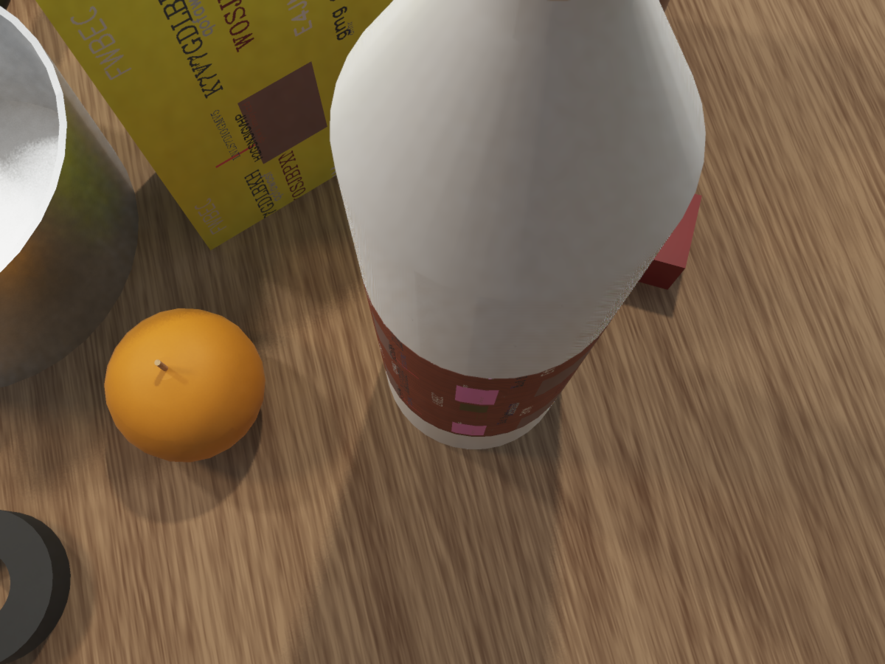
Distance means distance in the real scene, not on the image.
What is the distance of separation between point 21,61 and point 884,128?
0.45m

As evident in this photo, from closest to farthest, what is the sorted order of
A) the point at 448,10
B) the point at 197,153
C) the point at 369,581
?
the point at 448,10, the point at 197,153, the point at 369,581

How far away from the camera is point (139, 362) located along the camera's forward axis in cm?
35.3

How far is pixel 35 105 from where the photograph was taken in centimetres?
45.3

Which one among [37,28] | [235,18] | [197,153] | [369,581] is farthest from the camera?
[37,28]

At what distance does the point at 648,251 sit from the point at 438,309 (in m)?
0.05

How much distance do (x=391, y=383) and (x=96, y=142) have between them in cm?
17.9

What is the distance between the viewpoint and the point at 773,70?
467 millimetres

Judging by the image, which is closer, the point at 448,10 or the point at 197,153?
the point at 448,10

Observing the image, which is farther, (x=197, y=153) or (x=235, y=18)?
(x=197, y=153)

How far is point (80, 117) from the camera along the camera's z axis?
370 millimetres

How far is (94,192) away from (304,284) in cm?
10.8

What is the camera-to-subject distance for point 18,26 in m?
0.36

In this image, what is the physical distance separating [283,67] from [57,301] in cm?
14.9

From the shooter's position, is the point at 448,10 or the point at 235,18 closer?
the point at 448,10

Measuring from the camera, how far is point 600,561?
39.3cm

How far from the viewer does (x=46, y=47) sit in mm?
467

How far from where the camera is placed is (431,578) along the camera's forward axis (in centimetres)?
39.0

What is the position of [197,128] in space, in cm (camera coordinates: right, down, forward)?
(-10.0, -8.3, 34.0)

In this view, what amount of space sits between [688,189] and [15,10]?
0.44 metres

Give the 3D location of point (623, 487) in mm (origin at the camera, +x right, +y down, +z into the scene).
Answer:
(87, 75, 403)

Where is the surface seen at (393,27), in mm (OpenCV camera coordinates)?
(-10, -61, 167)

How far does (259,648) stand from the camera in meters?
0.38
